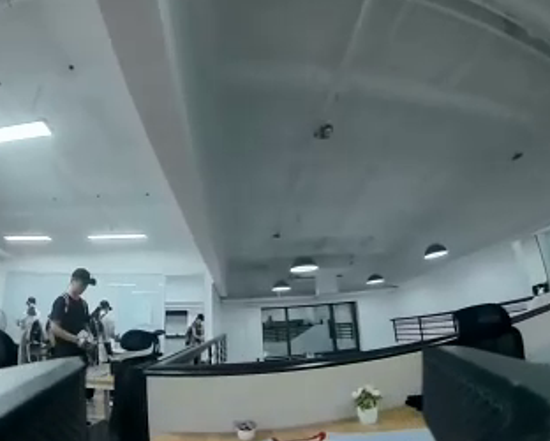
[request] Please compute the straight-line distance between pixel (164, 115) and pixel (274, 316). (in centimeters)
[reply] Just about 622 centimeters.
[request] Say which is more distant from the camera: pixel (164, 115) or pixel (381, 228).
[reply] Pixel (381, 228) sits farther back.
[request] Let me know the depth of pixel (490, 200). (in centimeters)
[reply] Looks like 508 centimeters.
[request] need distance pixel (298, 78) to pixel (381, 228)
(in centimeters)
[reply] ~434 centimeters
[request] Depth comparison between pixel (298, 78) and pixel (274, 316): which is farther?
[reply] It's pixel (274, 316).
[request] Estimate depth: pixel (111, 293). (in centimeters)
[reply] Depth: 487 centimeters.
